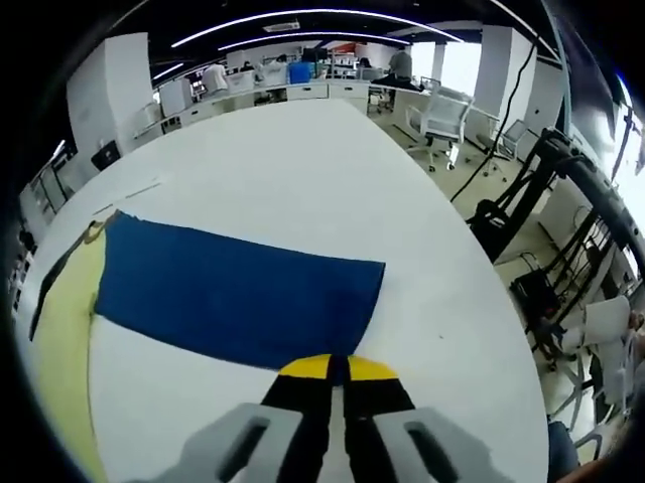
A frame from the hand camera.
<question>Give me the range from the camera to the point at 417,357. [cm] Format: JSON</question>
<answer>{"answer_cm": 11.9}</answer>
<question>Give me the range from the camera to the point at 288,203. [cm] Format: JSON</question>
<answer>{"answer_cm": 21.9}</answer>
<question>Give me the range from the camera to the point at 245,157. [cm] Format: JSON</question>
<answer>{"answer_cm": 31.1}</answer>
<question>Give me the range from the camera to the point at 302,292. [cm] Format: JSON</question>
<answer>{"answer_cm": 14.8}</answer>
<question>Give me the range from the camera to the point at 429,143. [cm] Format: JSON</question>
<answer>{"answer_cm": 186.0}</answer>
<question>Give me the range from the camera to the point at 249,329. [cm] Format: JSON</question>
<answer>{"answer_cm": 12.9}</answer>
